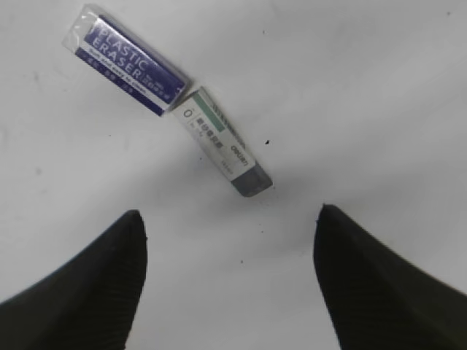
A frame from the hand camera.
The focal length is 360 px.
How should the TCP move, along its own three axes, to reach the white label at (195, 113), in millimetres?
16 mm left / 23 mm up / 68 mm forward

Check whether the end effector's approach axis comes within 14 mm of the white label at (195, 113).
no

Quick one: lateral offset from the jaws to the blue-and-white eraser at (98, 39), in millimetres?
54 mm left

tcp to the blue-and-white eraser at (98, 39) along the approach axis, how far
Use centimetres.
~5.8 cm

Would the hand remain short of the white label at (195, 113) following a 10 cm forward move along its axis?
no

